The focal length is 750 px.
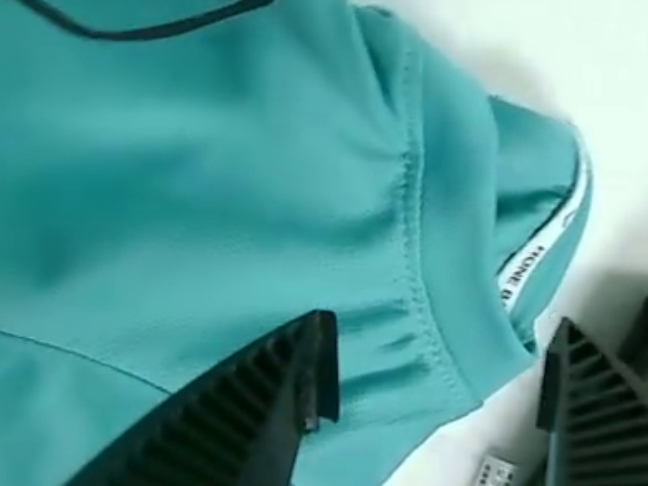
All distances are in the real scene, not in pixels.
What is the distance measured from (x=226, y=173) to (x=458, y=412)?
0.088 m

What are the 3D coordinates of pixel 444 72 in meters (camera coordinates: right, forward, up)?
(0.029, 0.177, 0.041)

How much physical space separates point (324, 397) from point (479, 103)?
0.282 feet

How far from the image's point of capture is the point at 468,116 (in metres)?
0.177

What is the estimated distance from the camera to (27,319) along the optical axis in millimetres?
189

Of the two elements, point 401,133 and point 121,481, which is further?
point 401,133

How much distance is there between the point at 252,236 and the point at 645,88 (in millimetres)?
112

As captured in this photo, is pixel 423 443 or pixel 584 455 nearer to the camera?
pixel 584 455

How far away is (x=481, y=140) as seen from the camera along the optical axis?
0.178m

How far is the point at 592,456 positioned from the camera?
3.62 inches

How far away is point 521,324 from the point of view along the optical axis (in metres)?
0.196

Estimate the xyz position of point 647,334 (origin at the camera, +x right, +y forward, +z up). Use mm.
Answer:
(86, 194, -24)

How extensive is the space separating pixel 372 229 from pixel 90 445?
8.9cm

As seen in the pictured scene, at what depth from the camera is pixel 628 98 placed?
195 millimetres

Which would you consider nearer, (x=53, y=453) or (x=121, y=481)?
(x=121, y=481)

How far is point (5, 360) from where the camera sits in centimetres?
19.1

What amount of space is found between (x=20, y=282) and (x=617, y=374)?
141 millimetres

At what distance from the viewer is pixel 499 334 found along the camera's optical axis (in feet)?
0.622

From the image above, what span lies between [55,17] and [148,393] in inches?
3.65

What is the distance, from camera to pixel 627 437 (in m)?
0.095

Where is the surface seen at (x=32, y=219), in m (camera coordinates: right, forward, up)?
(-0.070, 0.187, 0.006)
